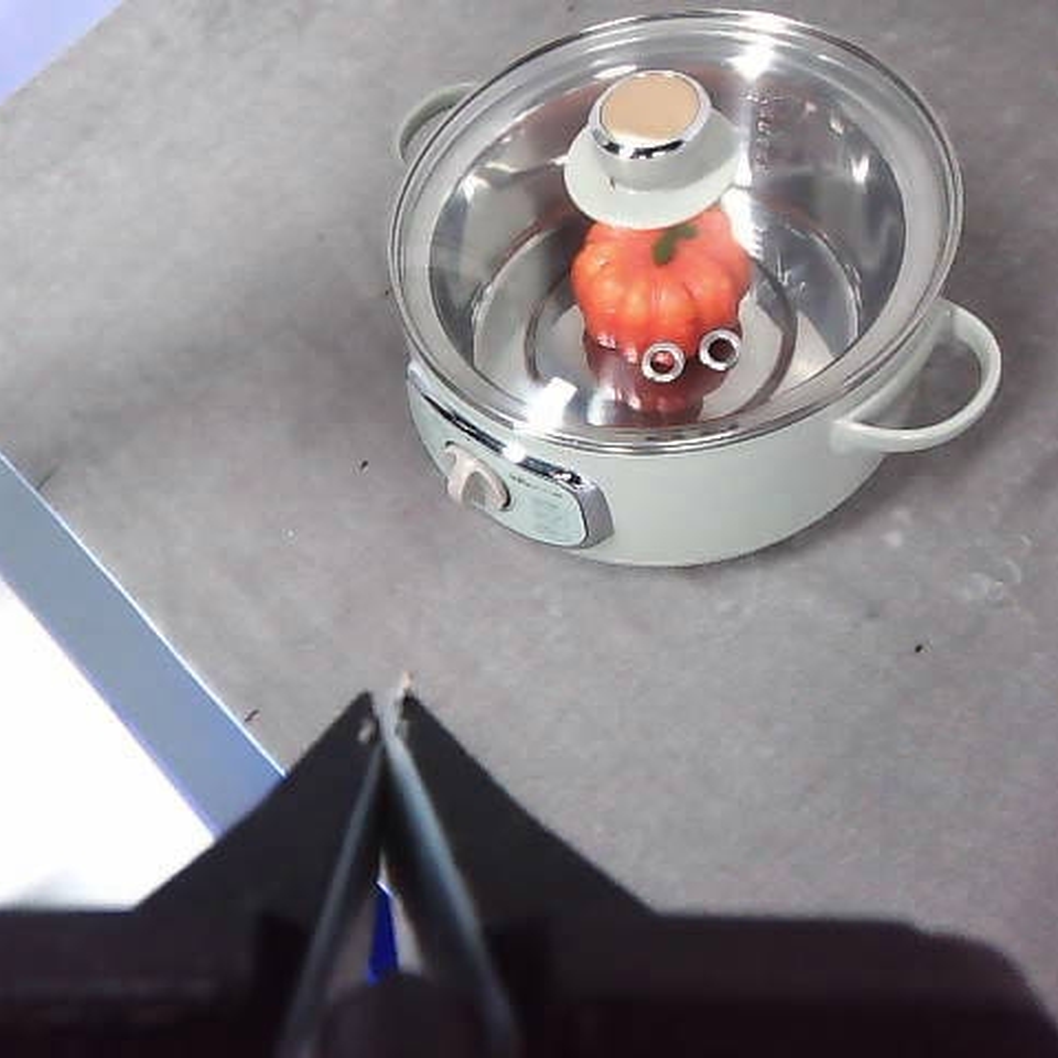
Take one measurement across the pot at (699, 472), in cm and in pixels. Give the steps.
Actual size: about 22.8 cm
Edges: (407, 349), (959, 226)
Size in the image = sqrt((959 - 407)^2 + (349 - 226)^2) = 566 px
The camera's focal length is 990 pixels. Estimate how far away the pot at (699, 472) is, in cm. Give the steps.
Distance = focal length * actual size / size in the image = 990 * 22.8 / 566 = 39.9 cm
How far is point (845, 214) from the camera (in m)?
0.477
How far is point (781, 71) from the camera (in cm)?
46.0
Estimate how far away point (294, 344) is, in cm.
63.6
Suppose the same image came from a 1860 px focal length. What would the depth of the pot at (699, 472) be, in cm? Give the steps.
Distance = focal length * actual size / size in the image = 1860 * 22.8 / 566 = 74.9 cm
